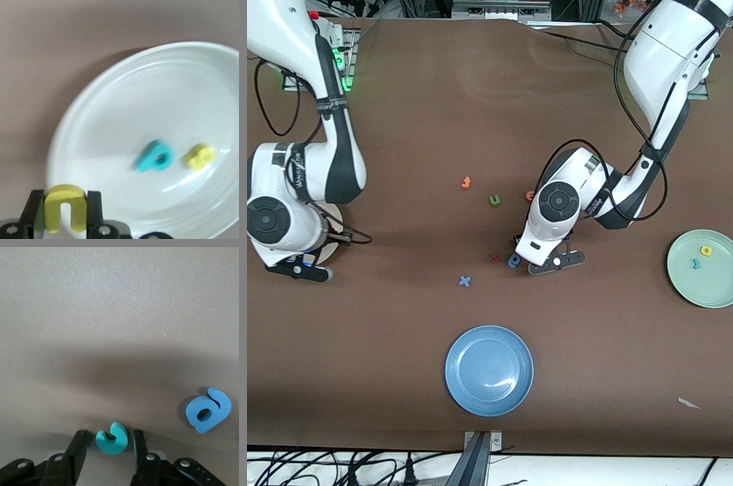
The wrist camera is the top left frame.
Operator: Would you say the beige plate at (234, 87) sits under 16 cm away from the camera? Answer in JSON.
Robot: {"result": false}
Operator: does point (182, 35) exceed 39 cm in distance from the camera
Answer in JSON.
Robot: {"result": false}
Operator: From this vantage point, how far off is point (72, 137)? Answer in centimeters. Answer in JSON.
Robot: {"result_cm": 22}
